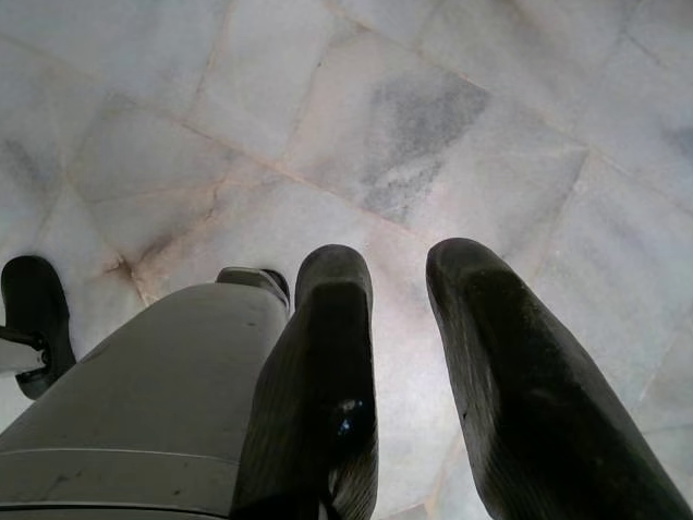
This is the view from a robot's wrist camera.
### What distance is the surface at (666, 149) from the camera at, in m? Roughly is fine.
0.70 meters.

### The surface at (539, 143) is how far from the camera, in m? Roughly is fine.
0.67 meters.

### Q: distance between the surface at (61, 298) and the surface at (539, 143), in m? Roughly is fine.
0.73 meters.

### Give an estimate of the distance between the surface at (340, 19) and the surface at (573, 13). In m, please. Roughly is fine.
0.37 meters.

### If I'm looking through this camera, how far away is the surface at (61, 298), in m? Roughly is fine.
0.59 meters.

### Find the depth of the surface at (665, 267). In m, please. Roughly is fine.
0.70 meters.

### I need the actual distance from the surface at (665, 267) to the surface at (666, 149), not the on-screen one. In m, please. Roughly is fine.
0.19 meters.

